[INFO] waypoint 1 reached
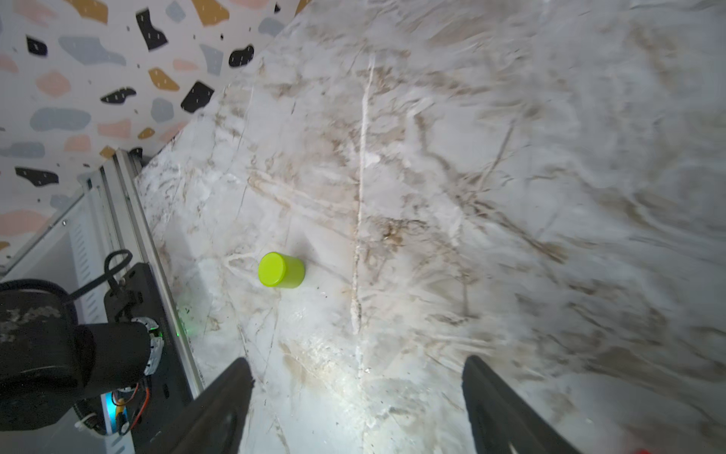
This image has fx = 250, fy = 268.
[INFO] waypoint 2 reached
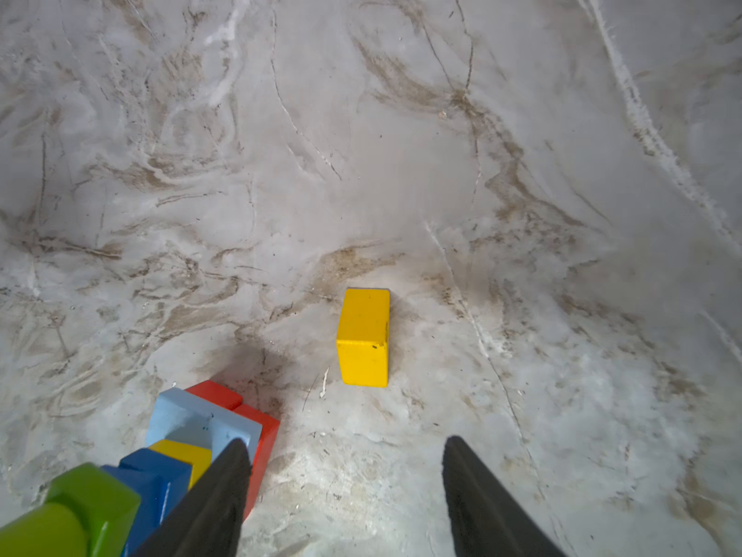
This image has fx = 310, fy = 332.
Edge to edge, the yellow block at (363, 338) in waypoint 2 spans 3 centimetres.
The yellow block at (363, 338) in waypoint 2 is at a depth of 18 centimetres.
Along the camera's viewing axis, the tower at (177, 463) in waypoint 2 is 15 centimetres out.
